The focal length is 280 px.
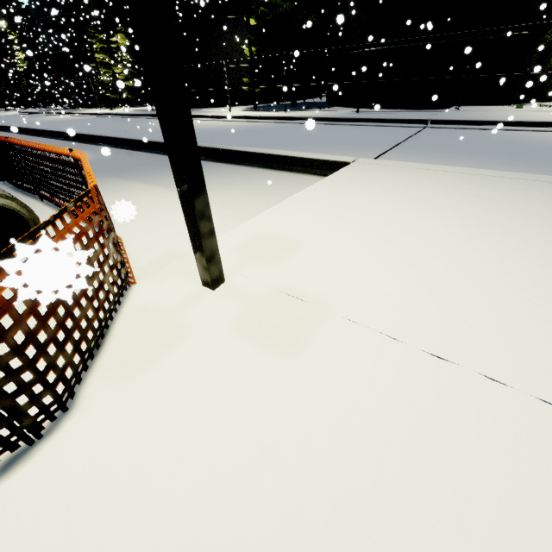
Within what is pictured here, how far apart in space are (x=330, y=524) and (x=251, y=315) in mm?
1523

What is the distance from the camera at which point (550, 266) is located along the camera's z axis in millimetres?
2854

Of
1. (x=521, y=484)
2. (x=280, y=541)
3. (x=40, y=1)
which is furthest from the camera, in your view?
(x=40, y=1)

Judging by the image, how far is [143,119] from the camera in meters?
21.4

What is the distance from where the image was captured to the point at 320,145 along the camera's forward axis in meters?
9.74

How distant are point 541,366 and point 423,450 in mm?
1157

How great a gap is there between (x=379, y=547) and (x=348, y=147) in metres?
9.81

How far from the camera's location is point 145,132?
15.2m

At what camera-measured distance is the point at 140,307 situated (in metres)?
2.67

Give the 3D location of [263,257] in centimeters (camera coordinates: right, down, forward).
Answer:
(-15, -22, 329)

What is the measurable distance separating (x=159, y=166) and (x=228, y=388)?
9.39 meters

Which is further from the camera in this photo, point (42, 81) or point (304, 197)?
point (42, 81)

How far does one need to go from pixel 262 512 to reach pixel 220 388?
755 mm

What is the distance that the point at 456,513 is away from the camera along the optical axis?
1.32 metres

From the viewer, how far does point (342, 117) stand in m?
13.5

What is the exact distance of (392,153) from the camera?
8.27m

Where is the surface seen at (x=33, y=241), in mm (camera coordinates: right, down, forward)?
(-1496, -215, 1701)

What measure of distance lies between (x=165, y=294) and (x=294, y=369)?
5.19 feet

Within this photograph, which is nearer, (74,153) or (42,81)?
(74,153)

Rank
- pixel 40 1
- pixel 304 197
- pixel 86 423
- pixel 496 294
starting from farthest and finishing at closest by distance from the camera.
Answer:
pixel 40 1 > pixel 304 197 > pixel 496 294 > pixel 86 423

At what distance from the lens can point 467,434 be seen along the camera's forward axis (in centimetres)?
159

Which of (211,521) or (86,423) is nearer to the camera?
(211,521)

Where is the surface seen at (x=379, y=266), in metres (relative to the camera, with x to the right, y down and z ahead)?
(1.13, -0.11, 3.01)
